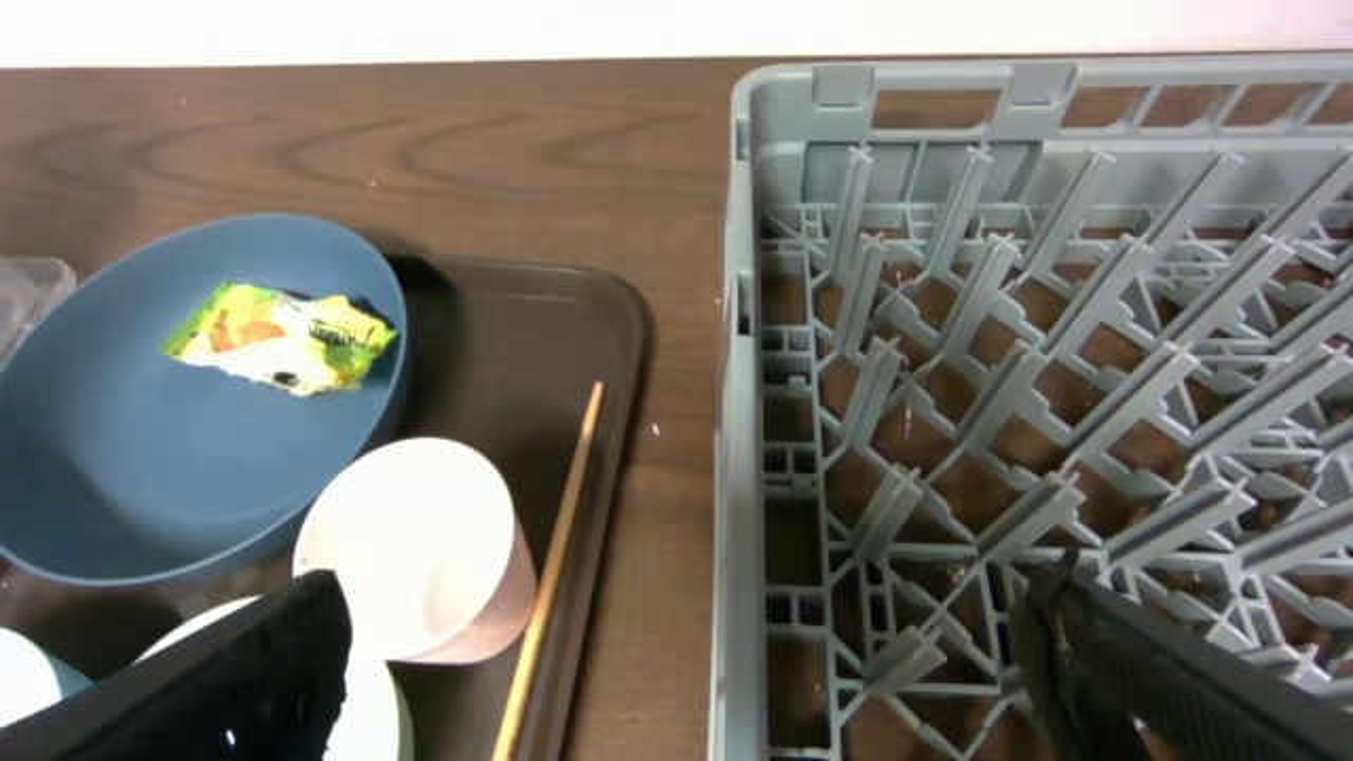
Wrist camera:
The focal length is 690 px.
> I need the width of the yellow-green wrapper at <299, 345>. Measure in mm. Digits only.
49
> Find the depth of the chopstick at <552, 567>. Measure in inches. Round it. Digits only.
12
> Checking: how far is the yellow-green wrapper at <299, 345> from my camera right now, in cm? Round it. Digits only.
35
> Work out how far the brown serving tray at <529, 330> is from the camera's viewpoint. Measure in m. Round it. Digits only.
0.38
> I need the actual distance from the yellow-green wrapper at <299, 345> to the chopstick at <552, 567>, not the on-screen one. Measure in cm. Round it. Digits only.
18
